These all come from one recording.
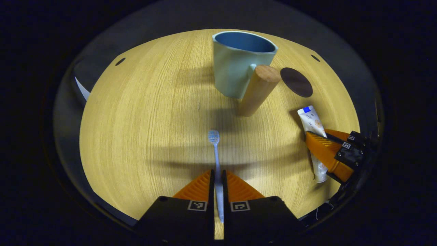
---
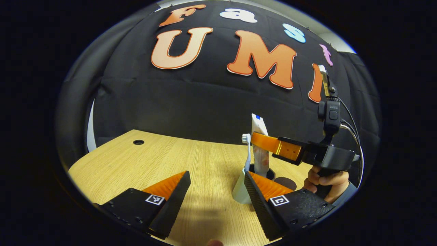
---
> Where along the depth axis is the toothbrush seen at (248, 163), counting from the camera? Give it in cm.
~22.0cm
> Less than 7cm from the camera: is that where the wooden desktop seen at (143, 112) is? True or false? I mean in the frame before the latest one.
false
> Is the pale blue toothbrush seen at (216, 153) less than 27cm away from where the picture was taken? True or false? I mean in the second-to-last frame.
true
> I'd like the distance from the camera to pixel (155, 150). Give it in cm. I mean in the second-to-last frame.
~14.9cm
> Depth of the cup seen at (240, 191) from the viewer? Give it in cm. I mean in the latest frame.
~20.3cm
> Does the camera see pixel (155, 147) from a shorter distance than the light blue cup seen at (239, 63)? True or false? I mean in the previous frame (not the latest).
false
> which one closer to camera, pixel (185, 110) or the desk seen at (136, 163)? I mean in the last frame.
the desk seen at (136, 163)
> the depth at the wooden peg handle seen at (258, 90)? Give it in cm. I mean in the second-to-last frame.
~8.9cm
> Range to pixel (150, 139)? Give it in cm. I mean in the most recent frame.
~48.1cm
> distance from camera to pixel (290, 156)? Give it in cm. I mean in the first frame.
~14.7cm
